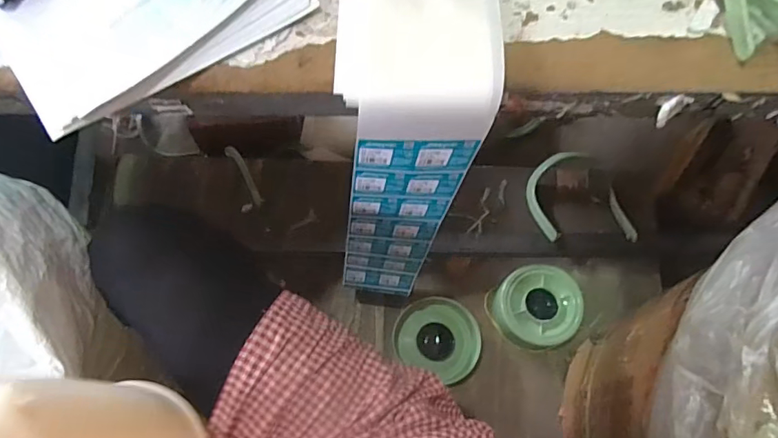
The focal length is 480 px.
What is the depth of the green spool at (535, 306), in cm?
90.8
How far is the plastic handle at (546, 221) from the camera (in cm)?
93.1
